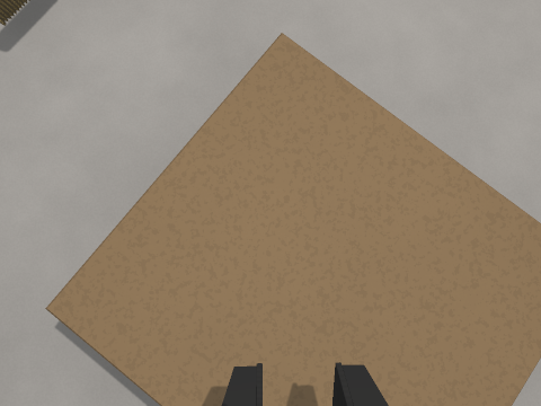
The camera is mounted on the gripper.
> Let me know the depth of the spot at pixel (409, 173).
13.7cm
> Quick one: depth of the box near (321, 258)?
13.1cm
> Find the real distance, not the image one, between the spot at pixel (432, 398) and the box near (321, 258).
6.1cm
